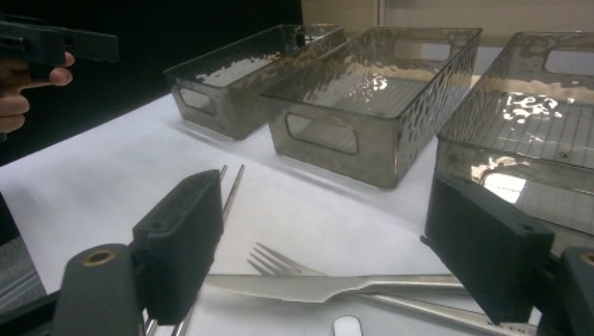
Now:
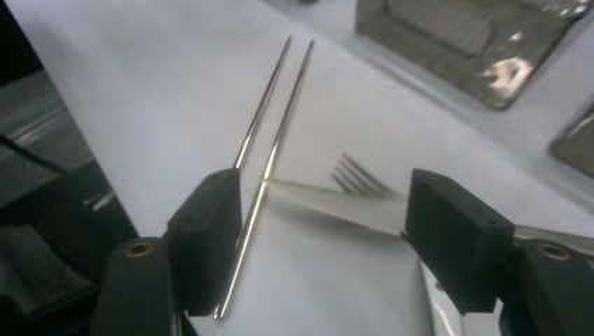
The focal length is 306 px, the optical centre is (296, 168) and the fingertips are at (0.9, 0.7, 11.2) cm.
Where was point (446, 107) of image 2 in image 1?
[349, 195]
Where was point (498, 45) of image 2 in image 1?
[364, 143]
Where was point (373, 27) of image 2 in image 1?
[287, 148]
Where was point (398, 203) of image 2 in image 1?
[315, 277]
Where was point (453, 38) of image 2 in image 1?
[337, 144]
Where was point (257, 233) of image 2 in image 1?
[189, 328]
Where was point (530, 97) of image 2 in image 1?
[411, 176]
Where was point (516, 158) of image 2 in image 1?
[406, 223]
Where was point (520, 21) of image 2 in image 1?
[368, 125]
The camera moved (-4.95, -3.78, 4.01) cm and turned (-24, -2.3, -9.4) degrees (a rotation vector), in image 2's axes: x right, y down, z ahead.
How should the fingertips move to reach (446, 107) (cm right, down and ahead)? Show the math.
Same point in image 1: (349, 195)
Lens distortion: small
With the camera's turn undone = (349, 195) rotated by (24, 2.3, 9.4) degrees = (370, 73)
Parallax in x = 370 − 446 = -76 px
Pixels from centre = 370 − 296 = 74 px
Depth = (focal length × move right − pixels from centre × move ahead) ÷ parallax = (306 × (-4.95) − 74 × 4.01) ÷ (-76) = (-1514.7 − 296.74) ÷ (-76) = -1811.44 ÷ (-76) = 23.8 cm
Right of the camera = (x − centre x) × depth ÷ focal length = (446 − 296) × 23.8 ÷ 306 = 11.7 cm
Down from the camera = (y − centre y) × depth ÷ focal length = (107 − 168) × 23.8 ÷ 306 = -4.7 cm
Offset = (right, down, depth) − fingertips = (11.7, -4.7, 23.8) − (0.9, 0.7, 11.2) = (10.8, -5.4, 12.6) cm
Between the fingers? no
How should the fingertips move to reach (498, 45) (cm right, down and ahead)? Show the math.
Same point in image 1: (364, 143)
Lens distortion: small
With the camera's turn undone = (364, 143) rotated by (24, 2.3, 9.4) degrees = (402, 15)
Parallax in x = 402 − 498 = -96 px
Pixels from centre = 402 − 296 = 106 px
Depth = (focal length × move right − pixels from centre × move ahead) ÷ parallax = (306 × (-4.95) − 106 × 4.01) ÷ (-96) = (-1514.7 − 425.06) ÷ (-96) = -1939.76 ÷ (-96) = 20.2 cm
Right of the camera ≈ 13.5 cm
Down from the camera ≈ -8.2 cm
Offset = (right, down, depth) − fingertips = (13.5, -8.2, 20.2) − (0.9, 0.7, 11.2) = (12.6, -8.9, 9.0) cm
Between the fingers? no
